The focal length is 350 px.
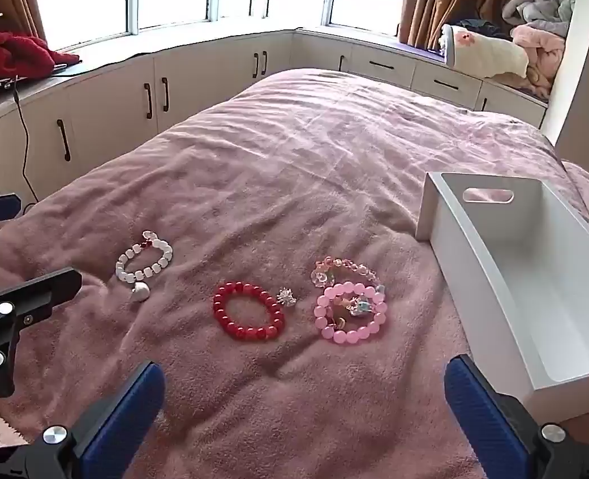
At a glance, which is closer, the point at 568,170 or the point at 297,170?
the point at 297,170

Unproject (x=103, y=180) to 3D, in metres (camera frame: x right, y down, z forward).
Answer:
(-0.291, -0.093, 0.469)

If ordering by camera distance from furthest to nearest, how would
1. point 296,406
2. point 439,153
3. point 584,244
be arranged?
1. point 439,153
2. point 584,244
3. point 296,406

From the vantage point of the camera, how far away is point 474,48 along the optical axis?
4.492 feet

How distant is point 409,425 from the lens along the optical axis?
0.249 meters

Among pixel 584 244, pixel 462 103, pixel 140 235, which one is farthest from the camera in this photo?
pixel 462 103

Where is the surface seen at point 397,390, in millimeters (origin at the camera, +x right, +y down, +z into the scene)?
(90, 131, 274)

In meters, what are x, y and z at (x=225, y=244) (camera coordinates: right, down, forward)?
(-0.078, 0.005, 0.389)

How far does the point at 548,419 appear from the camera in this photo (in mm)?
206

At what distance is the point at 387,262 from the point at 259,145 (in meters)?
0.305

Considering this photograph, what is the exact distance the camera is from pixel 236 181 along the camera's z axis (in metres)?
0.490

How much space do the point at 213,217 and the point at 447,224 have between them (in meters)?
0.280

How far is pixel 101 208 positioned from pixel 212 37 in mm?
1144

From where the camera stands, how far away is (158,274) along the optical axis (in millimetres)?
360

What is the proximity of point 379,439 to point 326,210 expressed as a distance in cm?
29.3

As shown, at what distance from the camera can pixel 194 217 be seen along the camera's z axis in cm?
42.4

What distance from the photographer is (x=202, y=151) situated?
544mm

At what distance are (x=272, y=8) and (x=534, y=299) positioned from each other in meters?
2.761

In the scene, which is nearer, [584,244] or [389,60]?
[584,244]

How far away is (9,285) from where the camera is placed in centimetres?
30.3

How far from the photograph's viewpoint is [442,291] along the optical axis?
371 millimetres

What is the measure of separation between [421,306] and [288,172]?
279mm
